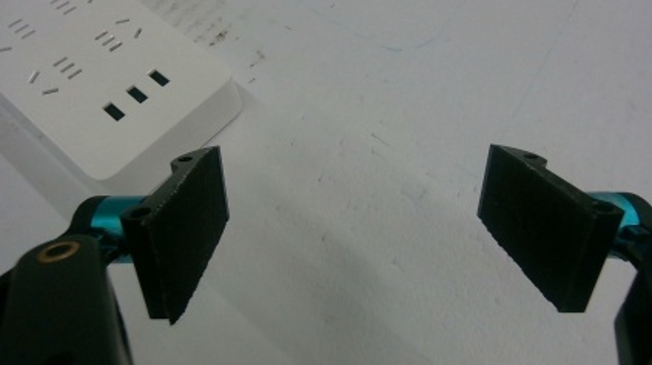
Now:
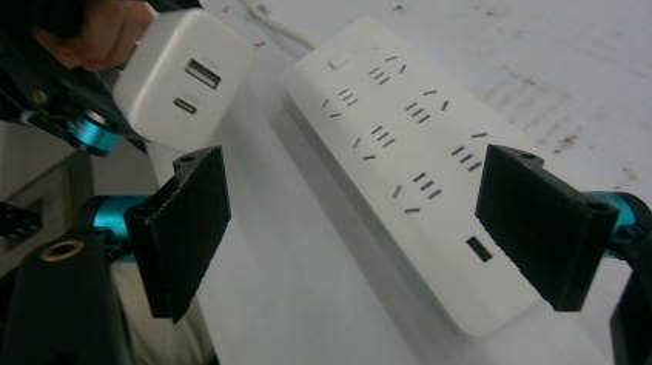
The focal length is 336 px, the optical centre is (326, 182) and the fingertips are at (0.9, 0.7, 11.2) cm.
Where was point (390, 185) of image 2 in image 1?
[27, 72]
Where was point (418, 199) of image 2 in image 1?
[57, 80]
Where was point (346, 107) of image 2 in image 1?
out of view
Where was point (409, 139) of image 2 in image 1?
[51, 29]
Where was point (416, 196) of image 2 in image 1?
[56, 78]
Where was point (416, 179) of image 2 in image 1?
[57, 63]
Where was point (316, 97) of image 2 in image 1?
out of view
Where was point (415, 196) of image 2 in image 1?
[54, 78]
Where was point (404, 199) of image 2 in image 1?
[42, 82]
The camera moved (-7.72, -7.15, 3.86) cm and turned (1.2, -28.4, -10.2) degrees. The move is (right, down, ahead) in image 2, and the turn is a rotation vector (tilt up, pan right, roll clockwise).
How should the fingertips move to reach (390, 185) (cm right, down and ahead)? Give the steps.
Match in image 1: (27, 72)
Lens distortion: small
With the camera's turn undone = (27, 72) rotated by (-1.2, 28.4, 10.2) degrees = (264, 77)
Parallax in x = 264 - 390 = -126 px
Pixels from centre = 264 - 326 = -62 px
Depth = (focal length · move right - pixels from centre · move ahead) / parallax = (336 · (-7.72) - (-62) · 3.86) / (-126) = (-2593.92 - (-239.32)) / (-126) = -2354.6 / (-126) = 18.7 cm
Right of the camera = (x - centre x) · depth / focal length = (390 - 326) · 18.7 / 336 = 3.6 cm
Down from the camera = (y - centre y) · depth / focal length = (185 - 182) · 18.7 / 336 = 0.2 cm
Offset = (right, down, depth) - fingertips = (3.6, 0.2, 18.7) - (0.9, 0.7, 11.2) = (2.7, -0.5, 7.5) cm
Between the fingers? no
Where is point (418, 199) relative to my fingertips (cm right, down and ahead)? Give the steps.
Match in image 1: (57, 80)
Lens distortion: small
With the camera's turn undone = (57, 80) rotated by (-1.2, 28.4, 10.2) degrees = (281, 83)
Parallax in x = 281 - 418 = -137 px
Pixels from centre = 281 - 326 = -45 px
Depth = (focal length · move right - pixels from centre · move ahead) / parallax = (336 · (-7.72) - (-45) · 3.86) / (-137) = (-2593.92 - (-173.7)) / (-137) = -2420.22 / (-137) = 17.7 cm
Right of the camera = (x - centre x) · depth / focal length = (418 - 326) · 17.7 / 336 = 4.8 cm
Down from the camera = (y - centre y) · depth / focal length = (199 - 182) · 17.7 / 336 = 0.9 cm
Offset = (right, down, depth) - fingertips = (4.8, 0.9, 17.7) - (0.9, 0.7, 11.2) = (3.9, 0.2, 6.5) cm
Between the fingers? no
